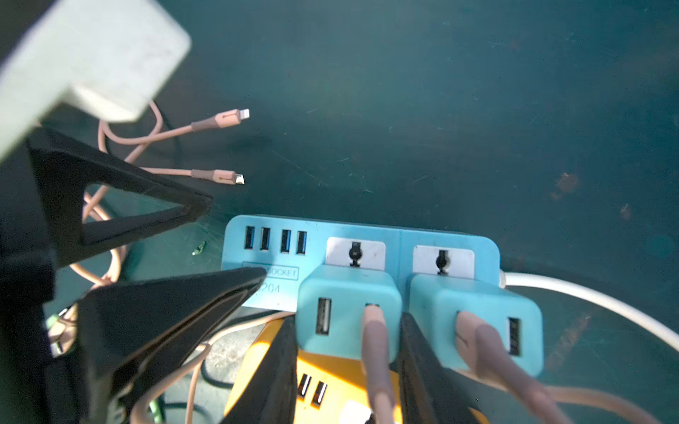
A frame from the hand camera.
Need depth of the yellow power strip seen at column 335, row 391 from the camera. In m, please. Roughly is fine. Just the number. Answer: 0.13
